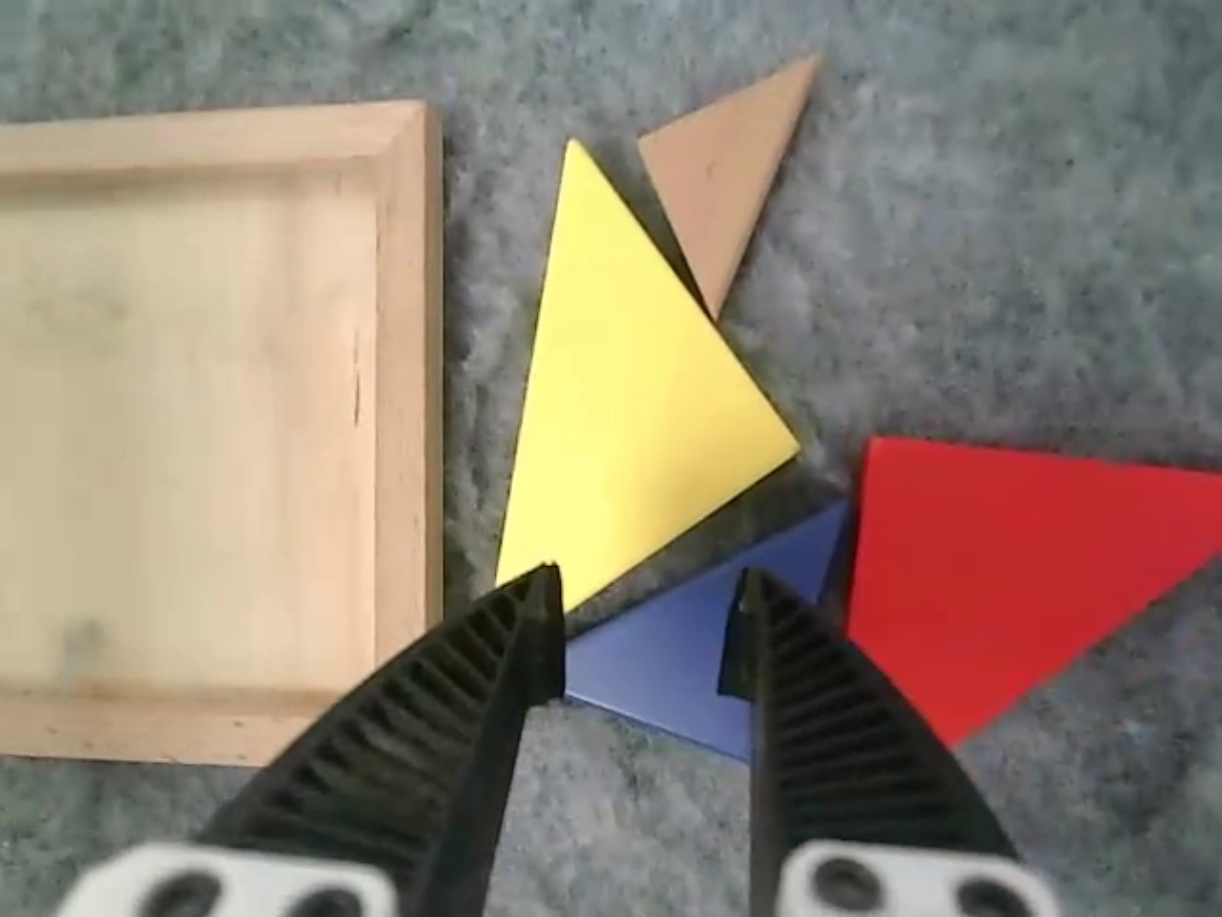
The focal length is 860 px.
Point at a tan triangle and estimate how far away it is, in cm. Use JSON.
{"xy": [711, 161], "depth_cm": 15.2}
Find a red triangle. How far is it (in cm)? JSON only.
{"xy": [1003, 558], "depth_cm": 14.5}
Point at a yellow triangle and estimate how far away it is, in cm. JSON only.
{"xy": [652, 428], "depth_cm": 15.3}
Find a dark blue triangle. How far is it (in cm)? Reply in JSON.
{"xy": [646, 667], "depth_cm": 15.2}
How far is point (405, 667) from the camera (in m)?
0.10
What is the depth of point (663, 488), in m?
0.15
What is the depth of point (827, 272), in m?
0.16
